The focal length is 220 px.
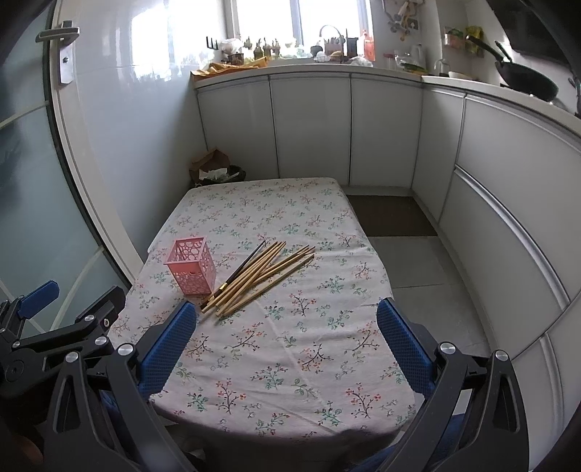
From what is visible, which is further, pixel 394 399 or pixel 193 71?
pixel 193 71

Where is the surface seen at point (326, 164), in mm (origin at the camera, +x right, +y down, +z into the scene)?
(221, -418, 1169)

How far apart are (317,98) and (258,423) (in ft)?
3.967

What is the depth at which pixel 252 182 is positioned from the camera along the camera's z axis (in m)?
0.823

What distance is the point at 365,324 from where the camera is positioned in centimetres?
35.9

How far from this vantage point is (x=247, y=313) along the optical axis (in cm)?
40.2

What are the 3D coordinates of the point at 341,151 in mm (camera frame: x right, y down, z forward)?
(296, -478, 1114)

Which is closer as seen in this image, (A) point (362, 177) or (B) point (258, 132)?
(B) point (258, 132)

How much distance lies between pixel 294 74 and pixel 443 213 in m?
0.968

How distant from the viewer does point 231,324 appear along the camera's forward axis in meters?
0.386

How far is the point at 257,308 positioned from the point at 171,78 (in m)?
1.008

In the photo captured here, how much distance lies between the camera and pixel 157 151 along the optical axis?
72.6cm

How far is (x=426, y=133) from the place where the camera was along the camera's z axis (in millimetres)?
901

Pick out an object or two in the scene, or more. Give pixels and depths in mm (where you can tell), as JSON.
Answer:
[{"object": "pink perforated holder", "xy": [191, 265], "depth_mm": 390}, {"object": "floral-clothed table", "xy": [291, 349], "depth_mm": 340}, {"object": "black wok", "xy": [527, 82]}]

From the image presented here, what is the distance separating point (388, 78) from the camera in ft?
2.684

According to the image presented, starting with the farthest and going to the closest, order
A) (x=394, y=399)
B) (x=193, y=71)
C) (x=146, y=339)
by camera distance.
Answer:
1. (x=193, y=71)
2. (x=394, y=399)
3. (x=146, y=339)

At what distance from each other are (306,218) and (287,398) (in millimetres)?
466

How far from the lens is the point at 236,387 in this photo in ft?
0.946
